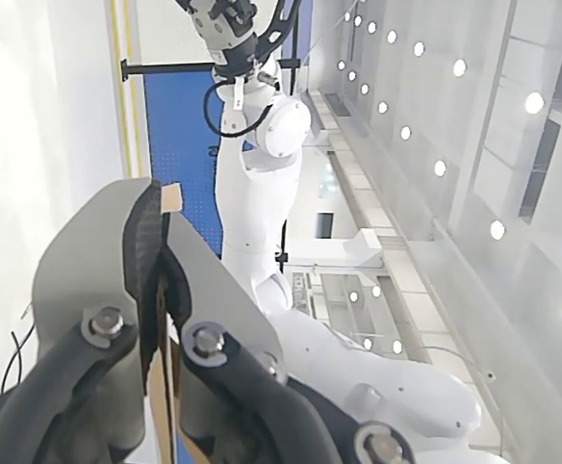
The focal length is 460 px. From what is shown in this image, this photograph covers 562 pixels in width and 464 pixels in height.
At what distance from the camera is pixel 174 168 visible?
11.213 feet

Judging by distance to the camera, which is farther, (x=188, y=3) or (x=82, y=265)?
(x=188, y=3)

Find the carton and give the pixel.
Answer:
(163, 417)

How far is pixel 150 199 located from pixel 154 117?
334.6 centimetres

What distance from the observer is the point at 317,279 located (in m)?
7.060

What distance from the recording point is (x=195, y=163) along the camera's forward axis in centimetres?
338.8

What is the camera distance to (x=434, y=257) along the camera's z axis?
6567 millimetres

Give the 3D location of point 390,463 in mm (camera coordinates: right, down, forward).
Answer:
(17, 36, 77)

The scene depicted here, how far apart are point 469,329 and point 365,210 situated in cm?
217.9

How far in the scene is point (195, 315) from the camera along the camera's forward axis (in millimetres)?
97

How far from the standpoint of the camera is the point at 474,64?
6.002 meters

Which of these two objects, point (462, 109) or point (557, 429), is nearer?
point (557, 429)

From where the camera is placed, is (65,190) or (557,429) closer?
(65,190)

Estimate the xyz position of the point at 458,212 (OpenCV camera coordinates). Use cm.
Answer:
(213.0, -24.7, 626.8)

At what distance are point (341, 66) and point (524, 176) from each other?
3585 mm

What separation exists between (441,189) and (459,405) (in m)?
6.319

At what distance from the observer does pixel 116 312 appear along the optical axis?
0.088 metres

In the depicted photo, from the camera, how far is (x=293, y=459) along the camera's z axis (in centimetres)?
7.0
